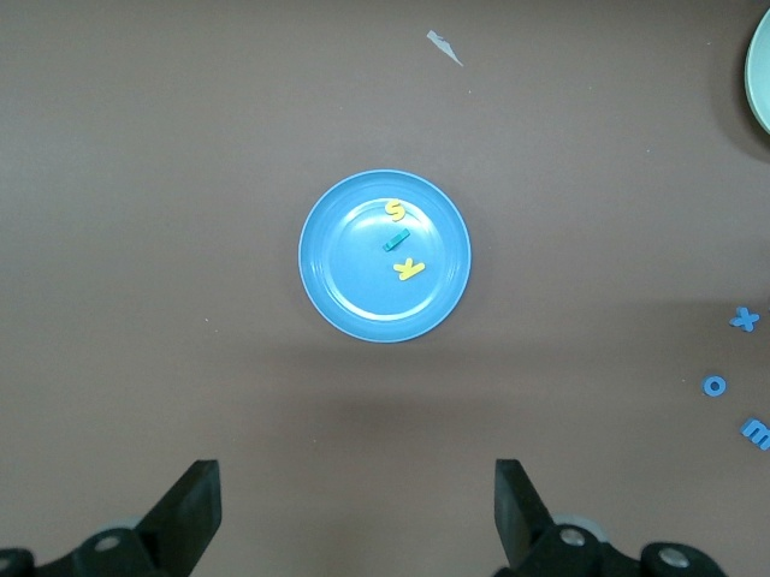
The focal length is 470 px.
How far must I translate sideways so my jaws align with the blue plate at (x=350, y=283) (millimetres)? Taken left-right from the claw, the blue plate at (x=350, y=283) is located 35 millimetres to the left.
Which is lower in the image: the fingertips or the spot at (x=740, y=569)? The spot at (x=740, y=569) is lower in the image.
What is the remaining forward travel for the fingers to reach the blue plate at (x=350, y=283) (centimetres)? The remaining forward travel before the fingers are even with the blue plate at (x=350, y=283) is 39.6 centimetres.
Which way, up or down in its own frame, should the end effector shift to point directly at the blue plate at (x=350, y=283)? In the gripper's frame, the vertical direction toward the blue plate at (x=350, y=283) is up.
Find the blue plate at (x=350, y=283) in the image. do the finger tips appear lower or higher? The finger tips are lower in the image.
